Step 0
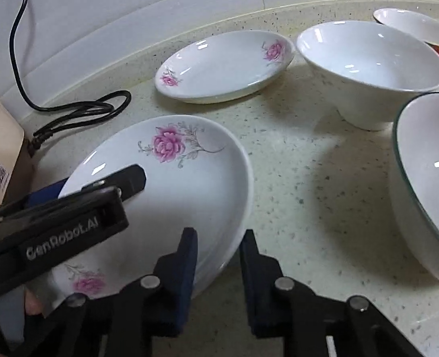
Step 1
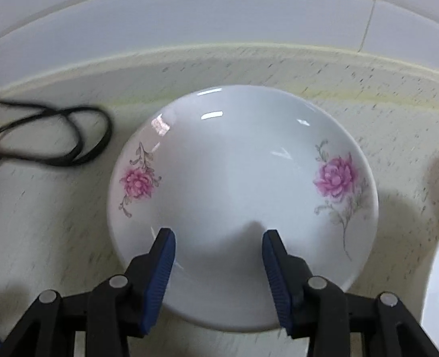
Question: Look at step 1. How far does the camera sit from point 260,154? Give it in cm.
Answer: Roughly 14.8 cm

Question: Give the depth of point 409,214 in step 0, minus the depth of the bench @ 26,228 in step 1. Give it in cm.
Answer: -6.5 cm

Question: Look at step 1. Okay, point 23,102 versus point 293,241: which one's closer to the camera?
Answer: Point 293,241

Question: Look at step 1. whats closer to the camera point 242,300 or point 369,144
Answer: Point 242,300

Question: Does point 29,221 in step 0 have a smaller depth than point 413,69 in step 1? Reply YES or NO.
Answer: YES

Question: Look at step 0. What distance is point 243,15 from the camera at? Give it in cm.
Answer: Roughly 27.9 cm

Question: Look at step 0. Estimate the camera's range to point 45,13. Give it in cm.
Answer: Roughly 20.2 cm

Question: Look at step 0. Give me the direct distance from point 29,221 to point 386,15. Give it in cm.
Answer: Roughly 33.1 cm

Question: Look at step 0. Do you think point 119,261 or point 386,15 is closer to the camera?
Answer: Point 119,261

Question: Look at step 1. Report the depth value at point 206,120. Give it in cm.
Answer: Roughly 14.9 cm

